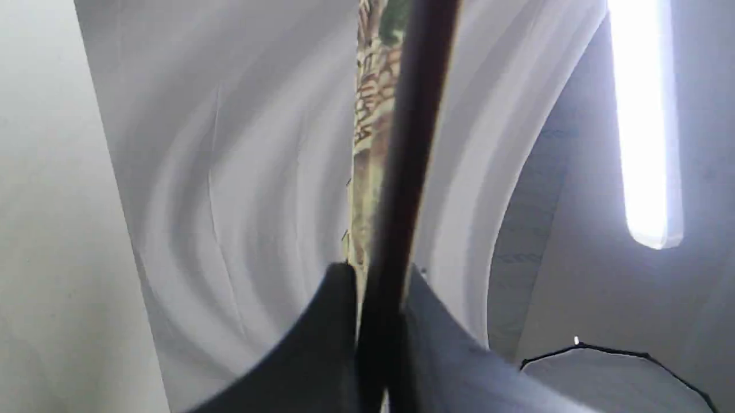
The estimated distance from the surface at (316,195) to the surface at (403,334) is 1.36 m.
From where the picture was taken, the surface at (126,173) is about 1.29 m away.
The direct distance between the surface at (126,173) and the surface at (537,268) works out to 4.03 m.
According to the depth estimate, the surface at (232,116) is 1.28 m from the camera.
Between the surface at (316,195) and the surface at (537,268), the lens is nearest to the surface at (316,195).
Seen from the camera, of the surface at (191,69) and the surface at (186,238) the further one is the surface at (186,238).
